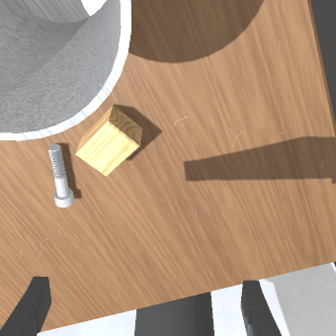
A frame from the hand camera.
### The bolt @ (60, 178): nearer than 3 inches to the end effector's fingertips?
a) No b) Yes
a

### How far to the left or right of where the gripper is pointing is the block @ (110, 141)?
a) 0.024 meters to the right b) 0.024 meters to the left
b

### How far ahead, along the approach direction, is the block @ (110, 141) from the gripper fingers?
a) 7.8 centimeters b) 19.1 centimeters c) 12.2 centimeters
a

